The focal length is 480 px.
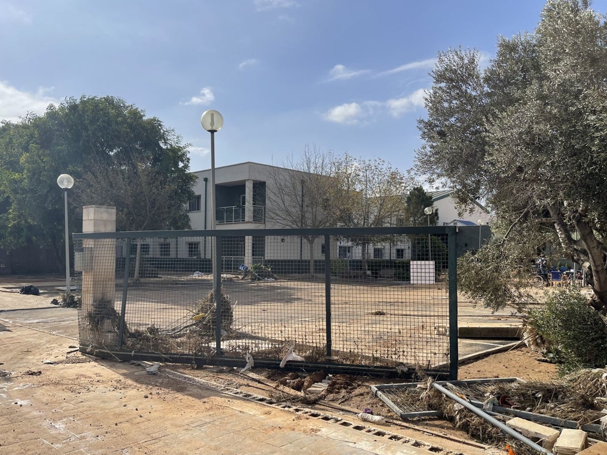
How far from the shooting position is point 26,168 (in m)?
24.7

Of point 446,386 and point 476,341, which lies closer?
point 446,386

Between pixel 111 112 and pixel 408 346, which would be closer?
pixel 408 346

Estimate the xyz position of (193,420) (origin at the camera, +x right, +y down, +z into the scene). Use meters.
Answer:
(-1.14, 1.98, 4.97)

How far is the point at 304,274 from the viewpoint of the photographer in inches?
285

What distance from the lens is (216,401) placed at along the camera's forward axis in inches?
221

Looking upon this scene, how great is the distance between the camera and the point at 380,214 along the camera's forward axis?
94.0 ft

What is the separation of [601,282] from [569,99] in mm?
2699

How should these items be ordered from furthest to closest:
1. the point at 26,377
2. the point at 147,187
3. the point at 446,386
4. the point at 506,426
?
the point at 147,187
the point at 26,377
the point at 446,386
the point at 506,426

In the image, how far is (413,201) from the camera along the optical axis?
1351 inches

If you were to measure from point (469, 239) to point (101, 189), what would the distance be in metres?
21.2

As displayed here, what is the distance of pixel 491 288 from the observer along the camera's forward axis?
812 centimetres

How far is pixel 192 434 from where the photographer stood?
4.57m

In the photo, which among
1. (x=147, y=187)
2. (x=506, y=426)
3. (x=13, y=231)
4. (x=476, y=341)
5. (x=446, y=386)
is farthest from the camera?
(x=13, y=231)

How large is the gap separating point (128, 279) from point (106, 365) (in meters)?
1.36

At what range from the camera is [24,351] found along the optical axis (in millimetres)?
8543

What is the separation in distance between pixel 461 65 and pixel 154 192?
689 inches

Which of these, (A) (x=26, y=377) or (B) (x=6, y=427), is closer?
(B) (x=6, y=427)

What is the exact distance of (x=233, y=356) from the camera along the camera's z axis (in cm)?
725

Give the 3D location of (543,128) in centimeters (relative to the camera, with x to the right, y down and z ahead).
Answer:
(286, -118, 581)

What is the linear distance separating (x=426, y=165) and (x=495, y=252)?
7.02 feet

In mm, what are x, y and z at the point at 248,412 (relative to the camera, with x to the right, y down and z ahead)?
(-594, 1997, 5200)

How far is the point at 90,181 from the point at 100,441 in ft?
67.4
